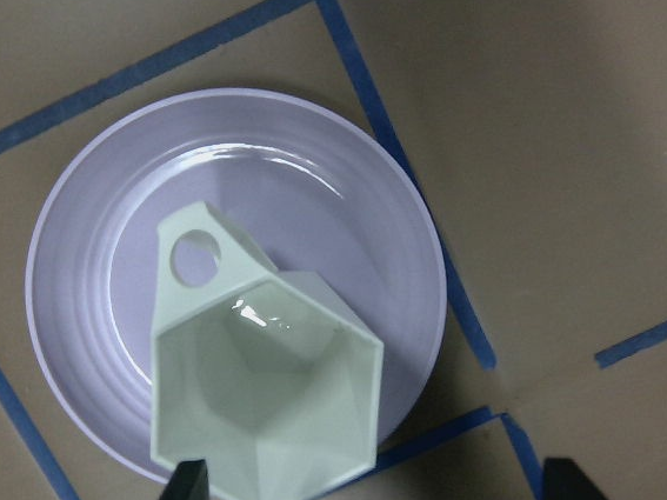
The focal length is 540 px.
Is the plate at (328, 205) leftward or rightward of the gripper?
left
What's the end-effector-frame vertical offset between the gripper's line and the plate? I need it in mm. A rough figure will do. Count down as positive.
-77
What is the forward (approach-axis) distance from the jaw tips to the plate? I need it in mm. A rough figure will do.
123
